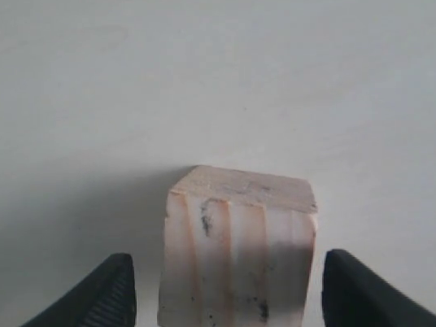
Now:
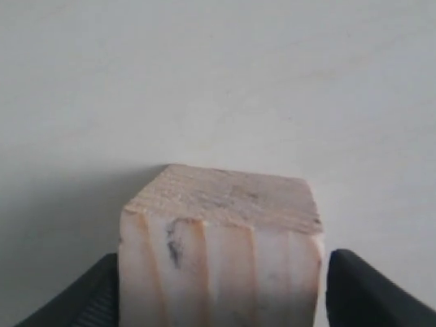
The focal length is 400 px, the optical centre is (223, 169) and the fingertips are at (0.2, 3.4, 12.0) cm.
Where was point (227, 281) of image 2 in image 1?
[245, 246]
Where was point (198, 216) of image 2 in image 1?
[225, 198]
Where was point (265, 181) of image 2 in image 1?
[275, 179]
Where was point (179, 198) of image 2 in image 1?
[209, 187]
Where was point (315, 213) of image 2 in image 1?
[313, 201]
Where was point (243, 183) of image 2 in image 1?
[257, 180]
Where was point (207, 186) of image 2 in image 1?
[229, 180]
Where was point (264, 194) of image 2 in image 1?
[274, 187]
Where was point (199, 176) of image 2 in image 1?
[222, 174]
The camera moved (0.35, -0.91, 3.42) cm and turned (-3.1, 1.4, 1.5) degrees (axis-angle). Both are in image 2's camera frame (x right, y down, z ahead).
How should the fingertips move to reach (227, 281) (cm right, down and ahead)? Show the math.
Same point in image 1: (245, 246)
Lens distortion: small
Corrected for the turn = (245, 246) rotated by (3.1, -1.4, -1.5) degrees = (237, 223)
Shift in y = 223 − 281 = -58 px
Pixels from centre = 223 − 169 = 54 px
Depth = (focal length × move down − pixels from centre × move ahead) / shift = (400 × (-0.91) − 54 × 3.42) / (-58) = (-364 − 184.68) / (-58) = -548.68 / (-58) = 9.5 cm
Right of the camera = (x − centre x) × depth / focal length = (227 − 223) × 9.5 / 400 = 0.1 cm
Down from the camera = (y − centre y) × depth / focal length = (281 − 169) × 9.5 / 400 = 2.7 cm
Offset = (right, down, depth) − fingertips = (0.1, 2.7, 9.5) − (0.2, 3.4, 12.0) = (-0.1, -0.7, -2.5) cm
Between the fingers? maybe
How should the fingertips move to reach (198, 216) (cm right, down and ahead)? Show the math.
Same point in image 1: (225, 198)
Lens distortion: small
Corrected for the turn = (225, 198) rotated by (3.1, -1.4, -1.5) degrees = (216, 176)
Shift in y = 176 − 216 = -40 px
Pixels from centre = 176 − 169 = 7 px
Depth = (focal length × move down − pixels from centre × move ahead) / shift = (400 × (-0.91) − 7 × 3.42) / (-40) = (-364 − 23.94) / (-40) = -387.94 / (-40) = 9.7 cm
Right of the camera = (x − centre x) × depth / focal length = (198 − 223) × 9.7 / 400 = -0.6 cm
Down from the camera = (y − centre y) × depth / focal length = (216 − 169) × 9.7 / 400 = 1.1 cm
Offset = (right, down, depth) − fingertips = (-0.6, 1.1, 9.7) − (0.2, 3.4, 12.0) = (-0.8, -2.3, -2.3) cm
Between the fingers? no
